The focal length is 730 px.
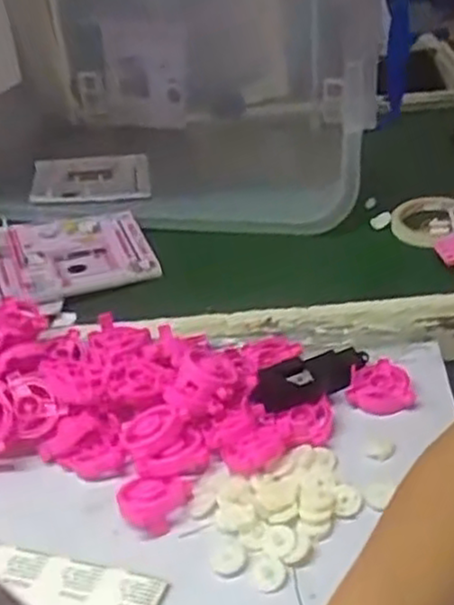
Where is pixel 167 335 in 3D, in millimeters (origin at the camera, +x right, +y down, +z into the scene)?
(-52, 31, 664)

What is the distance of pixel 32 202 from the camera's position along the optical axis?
35.98 inches

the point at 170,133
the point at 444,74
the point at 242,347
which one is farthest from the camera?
the point at 444,74

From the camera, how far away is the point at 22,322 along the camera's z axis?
68.2 centimetres

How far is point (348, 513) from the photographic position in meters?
0.492

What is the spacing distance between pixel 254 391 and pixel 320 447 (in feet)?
0.246

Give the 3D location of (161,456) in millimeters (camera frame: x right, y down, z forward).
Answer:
(-48, 116, 542)

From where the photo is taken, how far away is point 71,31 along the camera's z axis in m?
1.292

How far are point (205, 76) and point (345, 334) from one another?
69.2cm

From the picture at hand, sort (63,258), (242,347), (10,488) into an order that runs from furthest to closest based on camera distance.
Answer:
(63,258) > (242,347) > (10,488)

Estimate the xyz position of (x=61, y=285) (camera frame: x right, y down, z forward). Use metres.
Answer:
(-0.164, -0.014, 0.760)

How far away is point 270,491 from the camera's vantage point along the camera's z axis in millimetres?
508

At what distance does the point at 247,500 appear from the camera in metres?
0.505

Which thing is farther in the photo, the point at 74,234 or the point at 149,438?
the point at 74,234

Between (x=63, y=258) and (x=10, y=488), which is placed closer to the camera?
(x=10, y=488)

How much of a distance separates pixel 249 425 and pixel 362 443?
90 mm

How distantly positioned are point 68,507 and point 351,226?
1.504ft

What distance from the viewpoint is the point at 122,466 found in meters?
0.568

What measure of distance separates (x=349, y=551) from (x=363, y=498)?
1.62 inches

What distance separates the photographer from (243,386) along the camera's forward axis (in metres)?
0.605

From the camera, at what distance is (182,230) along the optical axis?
0.867 metres

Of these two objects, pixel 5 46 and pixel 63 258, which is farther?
pixel 5 46

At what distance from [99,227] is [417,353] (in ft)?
1.317
